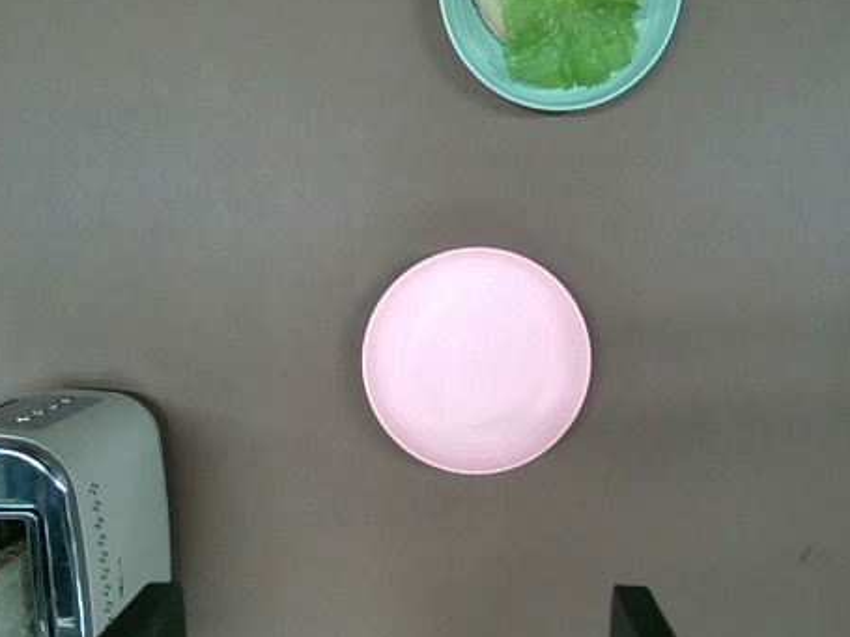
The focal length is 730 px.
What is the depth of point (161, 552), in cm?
63.9
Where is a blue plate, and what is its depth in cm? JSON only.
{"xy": [667, 0], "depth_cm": 59.2}
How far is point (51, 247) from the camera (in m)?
0.63
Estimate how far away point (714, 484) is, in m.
0.67
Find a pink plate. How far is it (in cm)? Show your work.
Location: (477, 348)
Edges: (363, 361), (589, 361)
Size in pixels = 589 - 363 = 226 px
Physical size ≈ 19.7 cm
Depth = focal length * physical size / size in pixels = 730 * 19.7 / 226 = 63.6 cm
